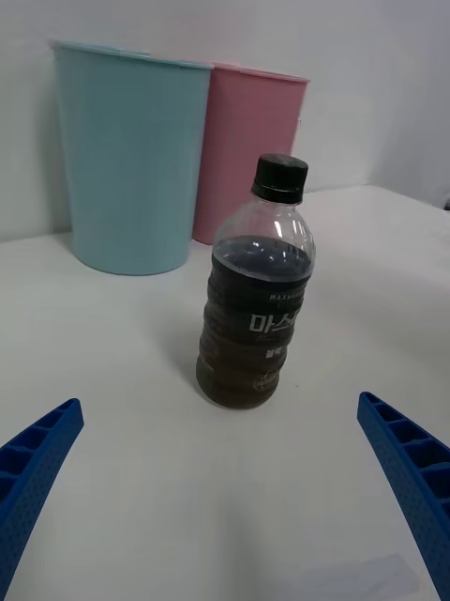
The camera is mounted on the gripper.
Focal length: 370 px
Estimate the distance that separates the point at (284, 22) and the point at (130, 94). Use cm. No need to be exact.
39 cm
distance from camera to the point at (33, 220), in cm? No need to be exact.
48 cm
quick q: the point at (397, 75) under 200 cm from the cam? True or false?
True
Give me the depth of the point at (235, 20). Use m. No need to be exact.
0.52 m
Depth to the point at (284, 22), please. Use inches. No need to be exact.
22 in
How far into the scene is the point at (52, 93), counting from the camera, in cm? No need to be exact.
42 cm
